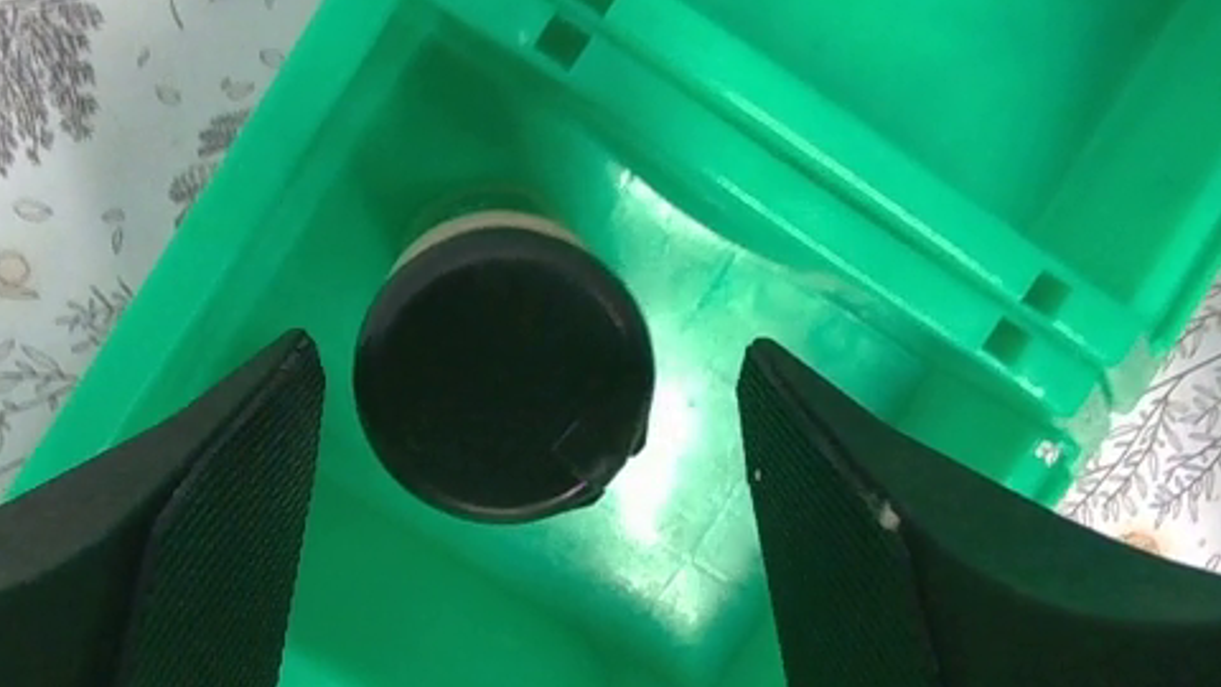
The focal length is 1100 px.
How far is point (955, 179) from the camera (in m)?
0.255
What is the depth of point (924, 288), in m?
0.178
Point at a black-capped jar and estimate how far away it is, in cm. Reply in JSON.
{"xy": [502, 342], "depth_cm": 14.5}
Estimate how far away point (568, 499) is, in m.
0.149
